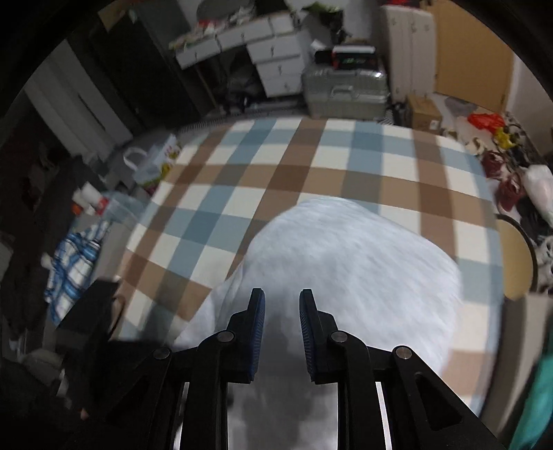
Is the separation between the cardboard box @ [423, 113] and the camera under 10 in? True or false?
false
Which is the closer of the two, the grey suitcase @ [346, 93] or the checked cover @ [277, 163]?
the checked cover
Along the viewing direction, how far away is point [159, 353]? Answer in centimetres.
approximately 6.7 cm
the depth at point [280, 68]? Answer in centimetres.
approximately 93.6 cm
